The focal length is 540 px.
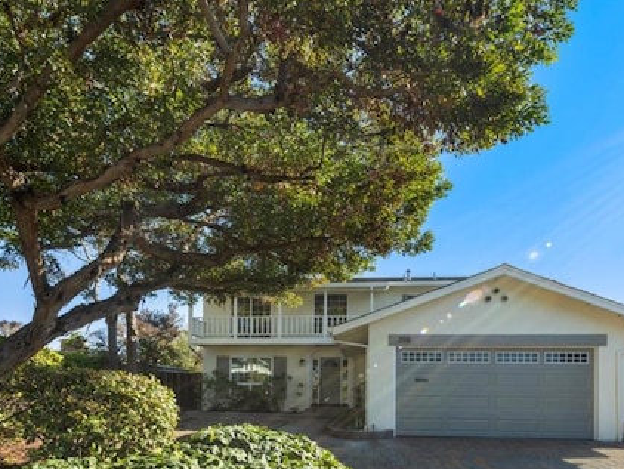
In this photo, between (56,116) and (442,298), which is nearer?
(56,116)

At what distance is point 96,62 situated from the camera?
6.54m

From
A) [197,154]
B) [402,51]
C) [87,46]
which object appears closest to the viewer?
[402,51]

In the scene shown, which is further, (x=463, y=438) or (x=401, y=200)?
(x=463, y=438)

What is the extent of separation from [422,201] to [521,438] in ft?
20.7

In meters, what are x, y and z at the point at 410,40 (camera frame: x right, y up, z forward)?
(0.96, 1.86, 5.25)

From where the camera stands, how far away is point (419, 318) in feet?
42.3

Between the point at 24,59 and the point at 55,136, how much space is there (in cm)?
161

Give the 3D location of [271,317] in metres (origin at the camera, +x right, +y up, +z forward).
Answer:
(-1.50, -3.13, 20.31)

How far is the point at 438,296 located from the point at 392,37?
27.7ft

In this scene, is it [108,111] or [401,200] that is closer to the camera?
[108,111]

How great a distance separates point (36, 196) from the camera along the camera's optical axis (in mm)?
7519

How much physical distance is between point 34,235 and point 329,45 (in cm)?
493

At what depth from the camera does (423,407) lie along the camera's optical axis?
1253cm

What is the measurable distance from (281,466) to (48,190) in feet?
18.9

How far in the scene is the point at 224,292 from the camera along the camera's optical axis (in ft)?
39.2

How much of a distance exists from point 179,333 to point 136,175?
80.3 ft

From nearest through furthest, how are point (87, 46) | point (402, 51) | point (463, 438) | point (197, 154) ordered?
point (402, 51) → point (87, 46) → point (197, 154) → point (463, 438)

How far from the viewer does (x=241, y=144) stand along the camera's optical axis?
8930mm

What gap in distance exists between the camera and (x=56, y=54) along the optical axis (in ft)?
18.5

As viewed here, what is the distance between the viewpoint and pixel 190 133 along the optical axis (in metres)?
6.34

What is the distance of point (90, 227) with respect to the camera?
11.0m

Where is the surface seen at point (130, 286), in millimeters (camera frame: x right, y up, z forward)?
(-3208, -935, 9817)
